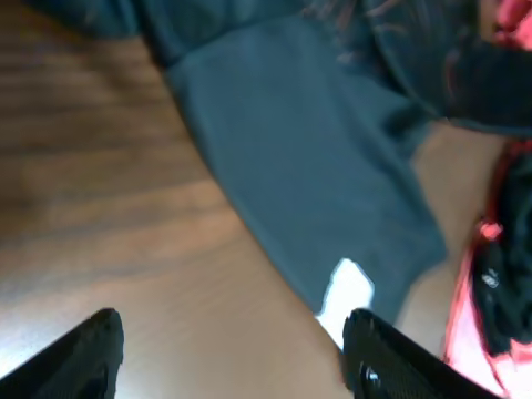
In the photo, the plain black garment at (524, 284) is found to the right of the gripper.
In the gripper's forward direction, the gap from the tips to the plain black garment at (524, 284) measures twenty-three centimetres.
